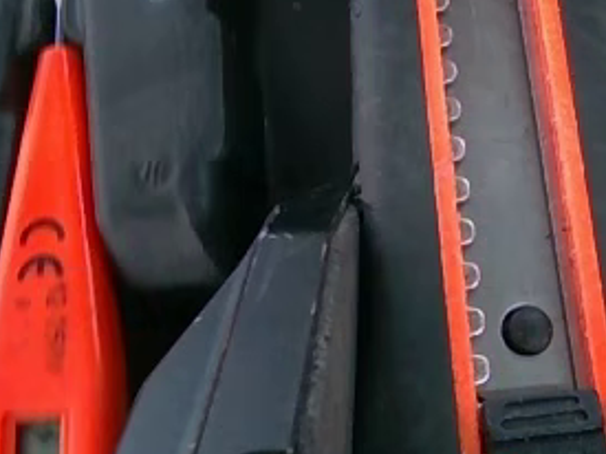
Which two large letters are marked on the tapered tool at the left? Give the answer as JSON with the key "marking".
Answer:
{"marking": "CE"}
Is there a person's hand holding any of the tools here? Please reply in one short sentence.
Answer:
No, there is no hand in view.
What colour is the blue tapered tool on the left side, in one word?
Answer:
Red
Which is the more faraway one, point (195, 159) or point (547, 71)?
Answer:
point (195, 159)
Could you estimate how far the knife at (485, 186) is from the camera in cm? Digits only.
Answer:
8.8
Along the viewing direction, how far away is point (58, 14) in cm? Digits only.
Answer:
12.8
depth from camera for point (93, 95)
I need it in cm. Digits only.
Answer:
11.9
